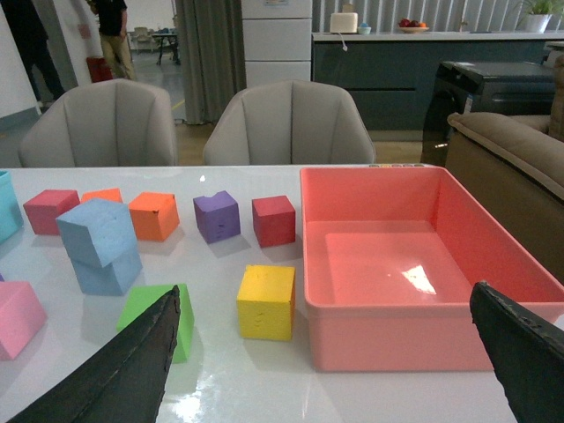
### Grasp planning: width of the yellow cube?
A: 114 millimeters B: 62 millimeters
B

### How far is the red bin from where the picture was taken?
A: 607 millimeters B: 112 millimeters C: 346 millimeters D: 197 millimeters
C

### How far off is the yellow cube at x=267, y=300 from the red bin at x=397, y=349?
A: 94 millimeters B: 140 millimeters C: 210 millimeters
B

